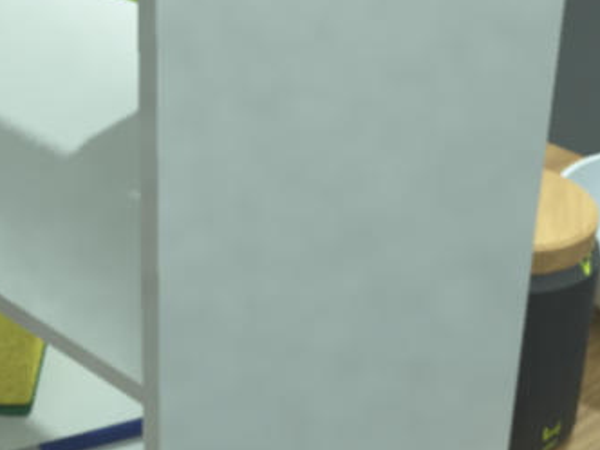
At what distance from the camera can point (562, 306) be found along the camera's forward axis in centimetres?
62.0

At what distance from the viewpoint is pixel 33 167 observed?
54.0 centimetres

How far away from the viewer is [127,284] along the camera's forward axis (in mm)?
475

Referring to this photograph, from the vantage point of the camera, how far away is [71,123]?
0.57 meters

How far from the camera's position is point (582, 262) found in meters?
0.62

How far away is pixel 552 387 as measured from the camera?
64.1 cm

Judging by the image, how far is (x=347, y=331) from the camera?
1.607 feet

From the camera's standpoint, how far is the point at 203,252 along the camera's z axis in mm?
415
